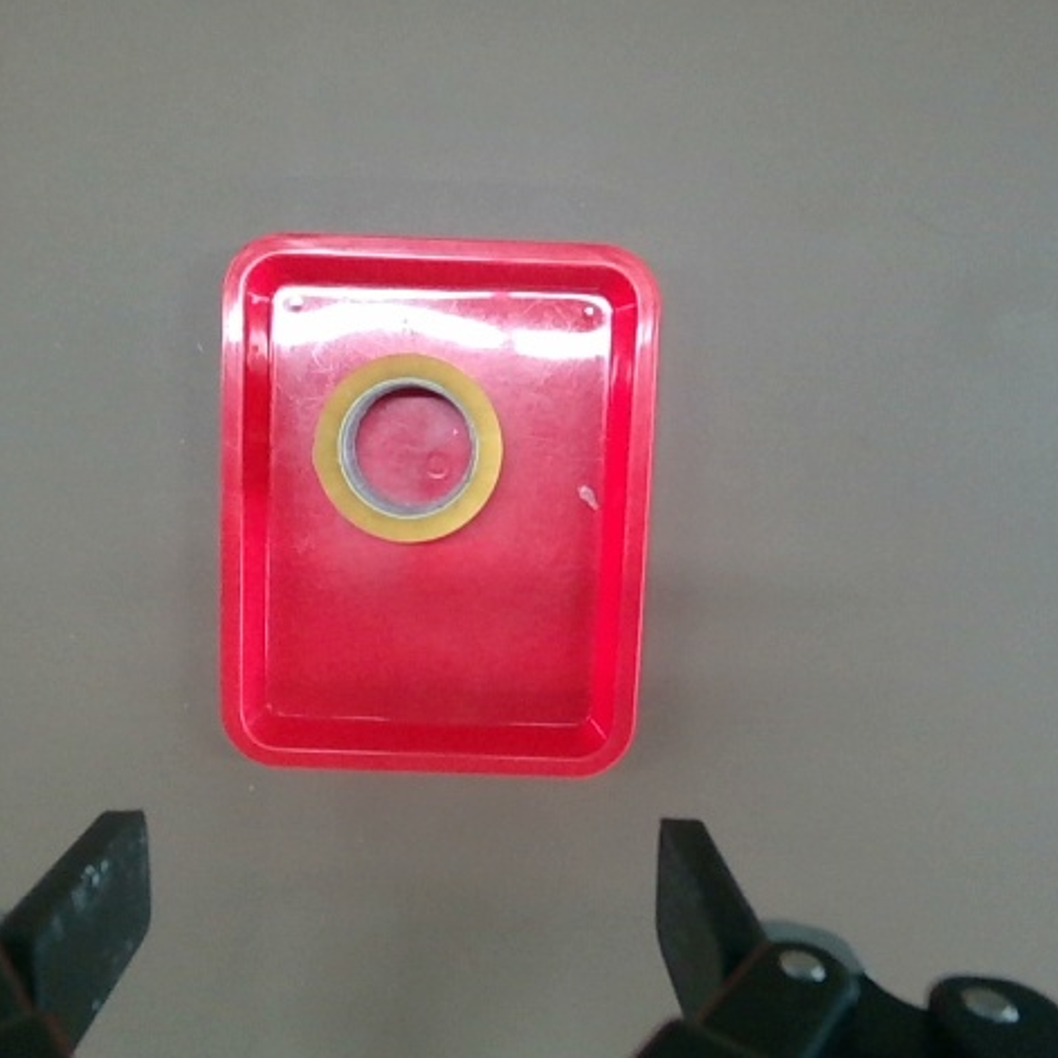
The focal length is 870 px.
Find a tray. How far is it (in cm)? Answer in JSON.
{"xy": [418, 654], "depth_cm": 57.9}
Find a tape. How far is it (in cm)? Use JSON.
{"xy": [329, 450], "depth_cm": 51.8}
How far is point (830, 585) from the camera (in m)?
0.574
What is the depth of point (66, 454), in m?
0.567
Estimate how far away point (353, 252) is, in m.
0.525
